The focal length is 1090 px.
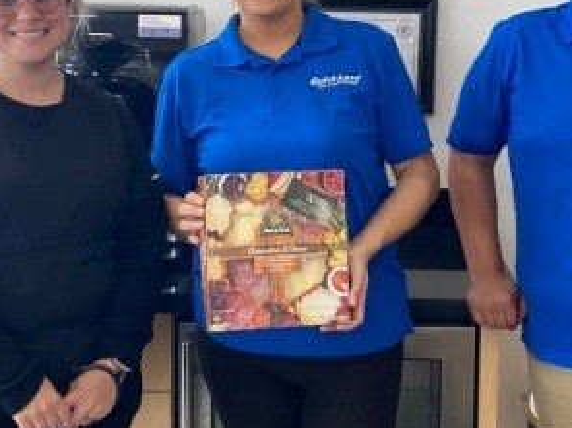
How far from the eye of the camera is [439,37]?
2.55m

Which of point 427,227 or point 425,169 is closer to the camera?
point 425,169

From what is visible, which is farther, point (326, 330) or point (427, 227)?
point (427, 227)

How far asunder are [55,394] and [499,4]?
4.80 ft

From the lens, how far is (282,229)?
1.65 m

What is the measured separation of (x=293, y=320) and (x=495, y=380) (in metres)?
0.57

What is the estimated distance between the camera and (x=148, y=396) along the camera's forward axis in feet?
6.89

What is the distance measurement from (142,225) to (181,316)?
403 mm

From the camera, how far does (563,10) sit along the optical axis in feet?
5.74

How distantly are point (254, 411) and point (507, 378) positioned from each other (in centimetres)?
114

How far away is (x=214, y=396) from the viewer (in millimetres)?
1726

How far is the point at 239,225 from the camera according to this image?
5.40 feet

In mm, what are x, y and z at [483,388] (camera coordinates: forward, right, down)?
(2050, 373, 329)

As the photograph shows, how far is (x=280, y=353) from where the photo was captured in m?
1.66

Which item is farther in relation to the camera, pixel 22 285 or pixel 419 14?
pixel 419 14

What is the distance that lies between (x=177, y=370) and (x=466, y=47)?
1.04 m

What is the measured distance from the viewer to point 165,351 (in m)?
2.08

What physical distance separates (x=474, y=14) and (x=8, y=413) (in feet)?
4.85

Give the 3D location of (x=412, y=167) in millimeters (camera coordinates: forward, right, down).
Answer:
(1718, 200, -74)

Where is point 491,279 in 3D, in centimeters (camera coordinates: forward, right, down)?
(187, 35, 11)

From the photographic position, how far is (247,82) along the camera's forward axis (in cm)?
166
